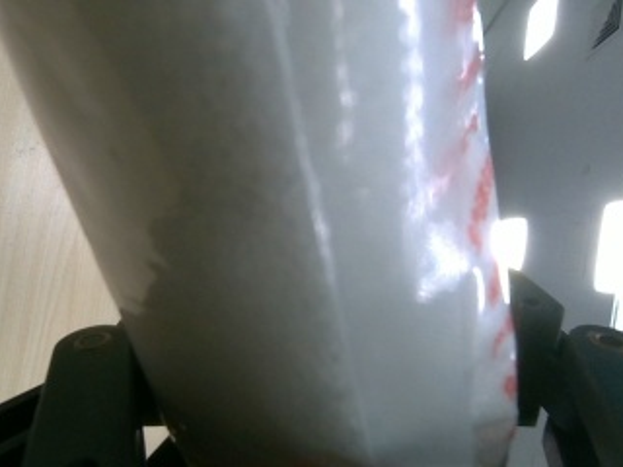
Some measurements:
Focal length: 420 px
Pick the farther one: the spot at pixel 22,127 or the spot at pixel 575,300. Use a full sentence.
Ranking the spot at pixel 22,127 and the spot at pixel 575,300 by depth, the farther comes out as the spot at pixel 575,300.
Guess how far the spot at pixel 252,316 is from the lens. Use a full sentence.
In this image, the depth of the spot at pixel 252,316 is roughly 2.1 inches.
Give the depth of the spot at pixel 553,146 relative to the camera. Use a full sentence.
In camera coordinates, the spot at pixel 553,146 has a depth of 108.2 inches.
Which is further off, the spot at pixel 514,174 or the spot at pixel 263,407? Use a full sentence.
Checking the spot at pixel 514,174 against the spot at pixel 263,407, the farther from the camera turns out to be the spot at pixel 514,174.
Is the gap between the camera and the spot at pixel 0,374 smaller than 3.8 inches?
No
How far is it from the spot at pixel 575,300 over to the spot at pixel 252,316? Use a full sentence.
The spot at pixel 575,300 and the spot at pixel 252,316 are 119.5 inches apart.
From the spot at pixel 263,407, how far is the spot at pixel 0,374? Use a full sentence.
The straight-line distance between the spot at pixel 263,407 and the spot at pixel 0,374 is 8.7 inches.
How much distance lies between the spot at pixel 553,146 and the spot at pixel 22,127, point to point? Use a full sentence.
distance from the spot at pixel 553,146 to the spot at pixel 22,127 is roughly 121.4 inches
